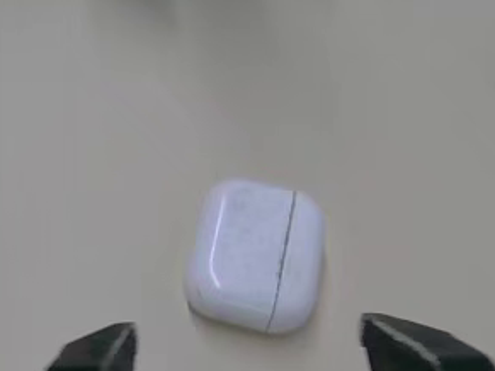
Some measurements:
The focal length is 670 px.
Edge to edge, how wide is the white earbud case? (Unit: cm) Leave out the unit.
4.1
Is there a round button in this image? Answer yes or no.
no
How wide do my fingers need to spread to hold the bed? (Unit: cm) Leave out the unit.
not in frame
